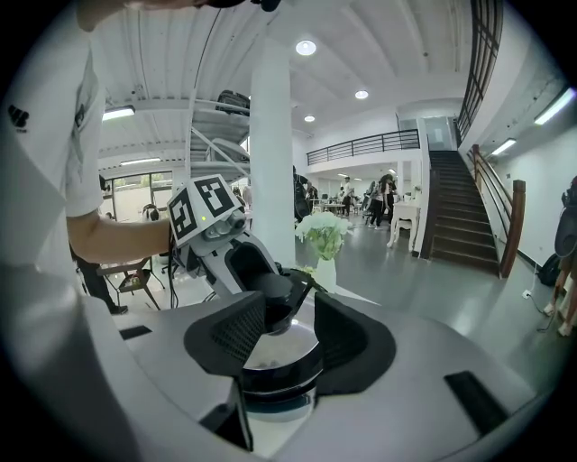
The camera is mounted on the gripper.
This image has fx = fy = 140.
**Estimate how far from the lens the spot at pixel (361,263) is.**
Roughly 182.1 cm

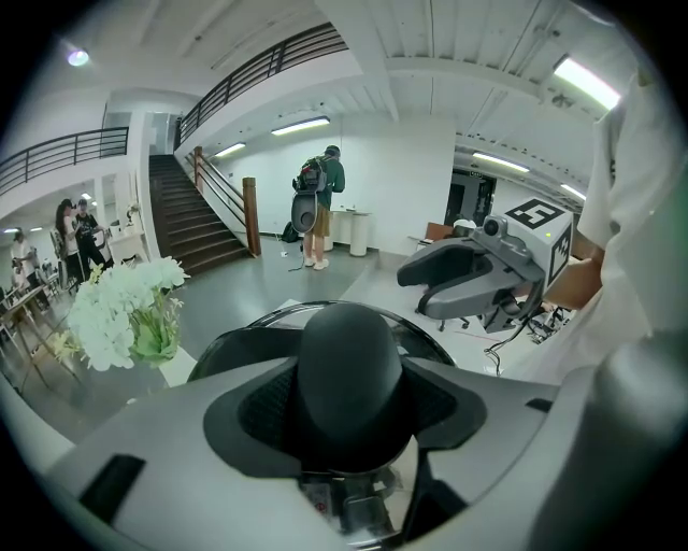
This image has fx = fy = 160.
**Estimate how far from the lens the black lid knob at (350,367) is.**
Roughly 9.0 cm

